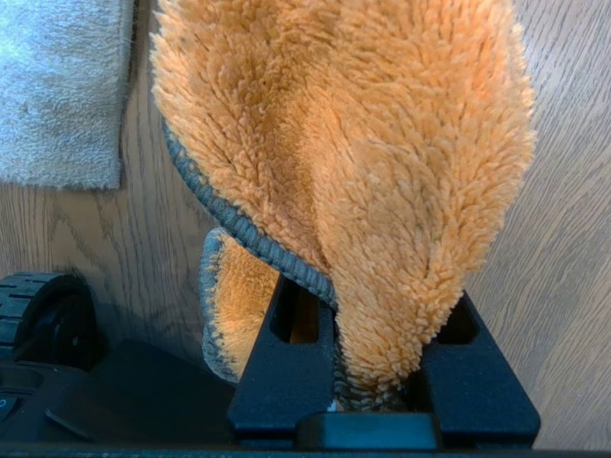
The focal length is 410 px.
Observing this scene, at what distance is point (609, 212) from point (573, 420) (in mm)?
324

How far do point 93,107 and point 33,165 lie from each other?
8.4 centimetres

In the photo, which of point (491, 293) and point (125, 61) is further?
point (491, 293)

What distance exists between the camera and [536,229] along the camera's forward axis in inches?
17.56

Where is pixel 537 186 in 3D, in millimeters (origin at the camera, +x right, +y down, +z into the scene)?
(248, -46, 424)

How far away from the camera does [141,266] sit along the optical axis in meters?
0.500

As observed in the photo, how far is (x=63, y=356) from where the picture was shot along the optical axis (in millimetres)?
474

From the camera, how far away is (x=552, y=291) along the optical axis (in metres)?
0.480

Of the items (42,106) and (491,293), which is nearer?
(42,106)

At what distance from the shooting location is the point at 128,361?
48.8 centimetres

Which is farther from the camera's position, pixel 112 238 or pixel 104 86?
pixel 112 238

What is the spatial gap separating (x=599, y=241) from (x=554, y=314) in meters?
0.107

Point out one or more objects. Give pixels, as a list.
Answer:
- cloth [363,159]

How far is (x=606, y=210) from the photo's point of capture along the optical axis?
16.94 inches

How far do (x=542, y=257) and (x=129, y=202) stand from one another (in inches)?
18.75

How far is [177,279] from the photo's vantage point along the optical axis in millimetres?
503

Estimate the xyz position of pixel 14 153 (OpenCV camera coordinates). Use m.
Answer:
(-0.281, -0.073, 0.405)

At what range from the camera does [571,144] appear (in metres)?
0.403
